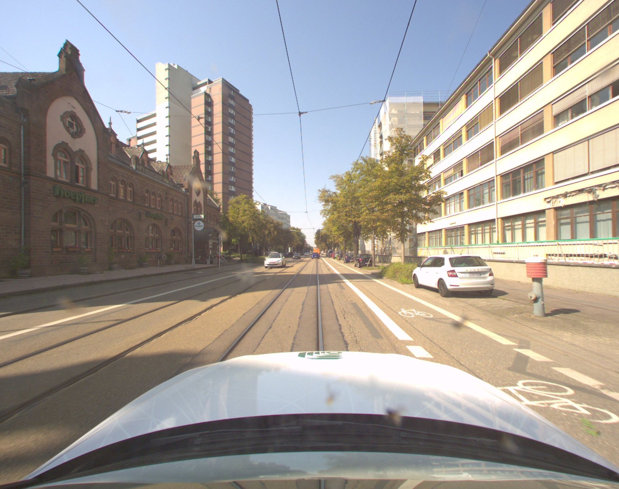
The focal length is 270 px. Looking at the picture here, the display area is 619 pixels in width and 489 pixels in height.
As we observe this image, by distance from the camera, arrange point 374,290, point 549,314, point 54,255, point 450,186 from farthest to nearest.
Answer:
point 450,186
point 54,255
point 374,290
point 549,314

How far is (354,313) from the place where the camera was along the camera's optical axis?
21.6ft

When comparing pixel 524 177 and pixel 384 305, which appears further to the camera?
pixel 524 177

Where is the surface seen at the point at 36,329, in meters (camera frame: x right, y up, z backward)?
(-5.72, -1.76, -5.79)

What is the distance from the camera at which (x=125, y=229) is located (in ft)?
71.8

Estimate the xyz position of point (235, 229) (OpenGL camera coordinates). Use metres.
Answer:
(-11.12, 2.22, -41.00)

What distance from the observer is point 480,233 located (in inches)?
1192

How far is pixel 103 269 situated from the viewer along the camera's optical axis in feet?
61.4

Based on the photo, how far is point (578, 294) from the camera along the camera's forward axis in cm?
838

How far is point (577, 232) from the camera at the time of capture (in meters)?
18.8

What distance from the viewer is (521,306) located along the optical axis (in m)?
7.39

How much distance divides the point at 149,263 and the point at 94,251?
6261mm

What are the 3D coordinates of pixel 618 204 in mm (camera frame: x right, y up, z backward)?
(18953, 2443, -16162)

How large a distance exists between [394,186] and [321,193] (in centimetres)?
1930

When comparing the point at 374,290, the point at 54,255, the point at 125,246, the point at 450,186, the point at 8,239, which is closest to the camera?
the point at 374,290

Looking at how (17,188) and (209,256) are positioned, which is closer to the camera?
(17,188)

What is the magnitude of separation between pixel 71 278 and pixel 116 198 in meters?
8.34

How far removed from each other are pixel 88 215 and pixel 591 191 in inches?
1286

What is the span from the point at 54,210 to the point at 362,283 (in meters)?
17.4

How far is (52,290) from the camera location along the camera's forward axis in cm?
1140

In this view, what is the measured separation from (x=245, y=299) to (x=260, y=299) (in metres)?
0.47

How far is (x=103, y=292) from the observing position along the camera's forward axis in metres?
11.7

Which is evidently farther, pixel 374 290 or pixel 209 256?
pixel 209 256
